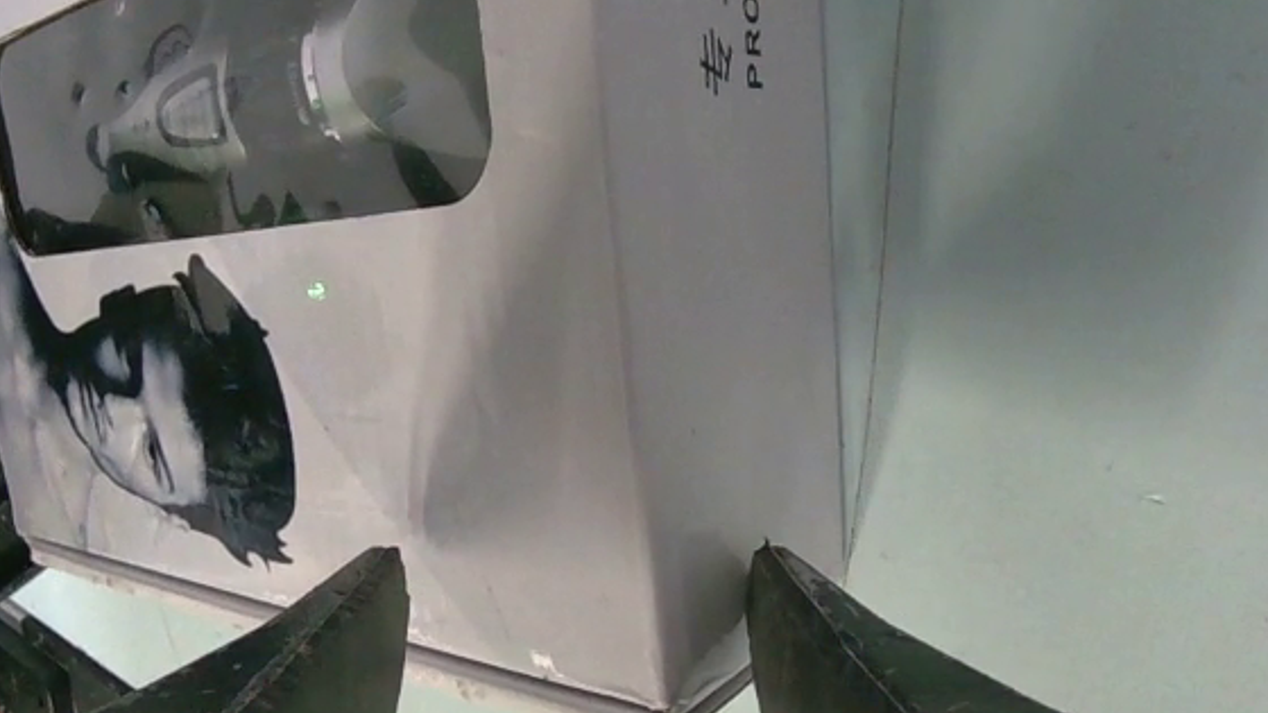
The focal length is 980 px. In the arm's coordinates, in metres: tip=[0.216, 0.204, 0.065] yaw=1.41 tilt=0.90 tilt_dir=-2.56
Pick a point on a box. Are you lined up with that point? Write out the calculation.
Box: at (392, 272)
Spot straight below the gripper: (575, 568)
Offset right in the image ≈ -0.026 m
Offset up in the image ≈ 0.044 m
Image right, in the arm's axes = (cos(yaw), sin(yaw)) = (cos(1.41), sin(1.41)) = (0.160, 0.987)
Image up, in the arm's axes = (-sin(yaw), cos(yaw)) = (-0.987, 0.160)
Move = offset right × image right + offset up × image up = -0.026 × (0.160, 0.987) + 0.044 × (-0.987, 0.160) = (-0.048, -0.019) m
Goal = tip + move = (0.216, 0.204) + (-0.048, -0.019) = (0.168, 0.185) m
Length of the move = √((-0.048)² + (-0.019)²) = 0.052 m
Lined up (within 0.02 m)? 0.052 ≥ 0.02, so no
